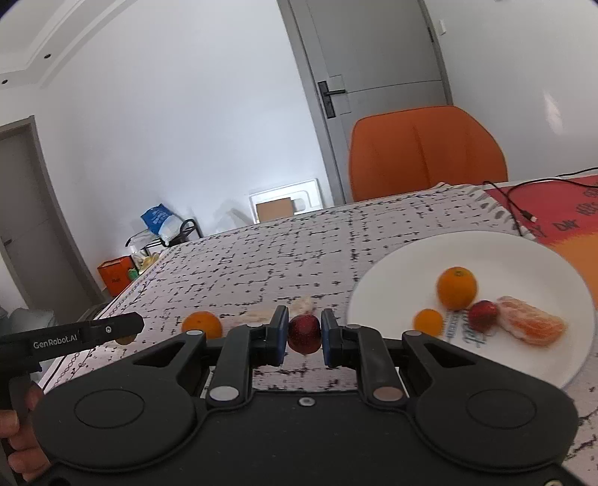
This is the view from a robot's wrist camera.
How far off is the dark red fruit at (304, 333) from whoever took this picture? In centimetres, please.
Around 11.8 centimetres.
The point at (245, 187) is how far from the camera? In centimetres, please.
178.3 centimetres or so.
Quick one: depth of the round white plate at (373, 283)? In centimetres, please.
Depth: 23.9 centimetres.
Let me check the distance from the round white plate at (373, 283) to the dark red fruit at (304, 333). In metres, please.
Around 0.135 metres.
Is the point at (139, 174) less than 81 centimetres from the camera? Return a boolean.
false
